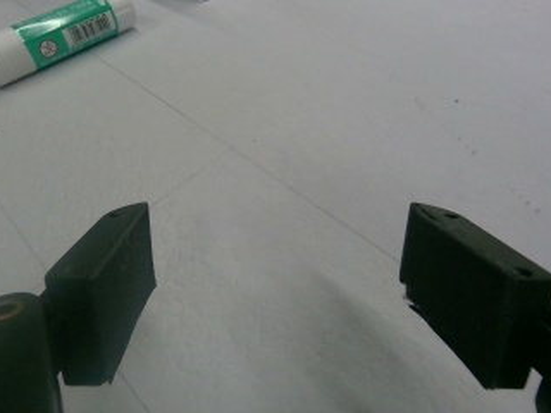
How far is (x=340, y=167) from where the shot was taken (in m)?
0.167

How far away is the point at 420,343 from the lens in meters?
0.122

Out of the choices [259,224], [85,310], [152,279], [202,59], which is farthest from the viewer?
[202,59]

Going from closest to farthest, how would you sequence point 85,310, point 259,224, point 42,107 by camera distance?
point 85,310, point 259,224, point 42,107

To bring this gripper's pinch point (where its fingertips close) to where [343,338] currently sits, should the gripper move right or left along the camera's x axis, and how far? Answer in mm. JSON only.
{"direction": "right", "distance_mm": 23}

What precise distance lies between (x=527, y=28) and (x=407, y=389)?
0.765 feet

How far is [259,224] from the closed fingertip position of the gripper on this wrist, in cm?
3.6

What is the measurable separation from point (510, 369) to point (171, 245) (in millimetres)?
109

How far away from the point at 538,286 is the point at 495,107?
0.153 meters

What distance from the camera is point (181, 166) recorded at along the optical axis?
16.6 cm

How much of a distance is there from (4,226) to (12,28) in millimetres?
124

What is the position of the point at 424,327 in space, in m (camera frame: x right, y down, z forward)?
(0.048, 0.039, 0.125)

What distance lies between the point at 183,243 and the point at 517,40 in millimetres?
227

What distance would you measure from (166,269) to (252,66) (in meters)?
0.133

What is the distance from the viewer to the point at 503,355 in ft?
0.239

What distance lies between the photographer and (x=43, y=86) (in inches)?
7.96

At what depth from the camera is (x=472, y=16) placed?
24.7cm

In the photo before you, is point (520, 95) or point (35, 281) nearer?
point (35, 281)

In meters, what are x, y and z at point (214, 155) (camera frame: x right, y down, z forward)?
(-0.028, -0.023, 0.170)

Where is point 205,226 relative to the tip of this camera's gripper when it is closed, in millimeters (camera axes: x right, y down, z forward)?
(-27, -1, 34)

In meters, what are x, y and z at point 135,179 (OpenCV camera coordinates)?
(-0.062, -0.012, 0.161)

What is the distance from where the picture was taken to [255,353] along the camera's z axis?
0.386ft

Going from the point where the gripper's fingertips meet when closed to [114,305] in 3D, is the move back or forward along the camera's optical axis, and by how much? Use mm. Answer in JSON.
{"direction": "back", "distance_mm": 42}

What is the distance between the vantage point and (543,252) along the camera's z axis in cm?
14.4

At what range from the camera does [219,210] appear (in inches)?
5.96

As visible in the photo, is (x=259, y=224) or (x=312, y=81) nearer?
(x=259, y=224)
